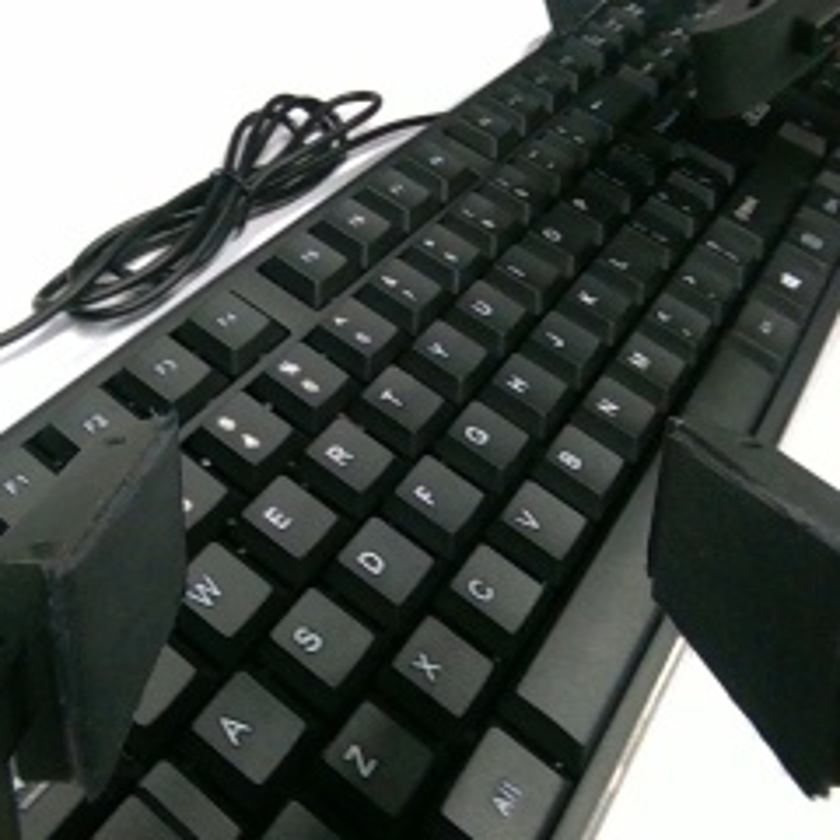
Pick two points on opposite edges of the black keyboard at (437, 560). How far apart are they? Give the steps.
Real span ≈ 13.4 cm
Edge pixels: (227, 272), (605, 790)
Apparent span = √((605 − 227)² + (790 − 272)²) = 641 px
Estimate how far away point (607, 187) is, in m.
0.222
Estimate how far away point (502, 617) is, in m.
0.138
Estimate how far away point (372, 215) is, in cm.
19.6
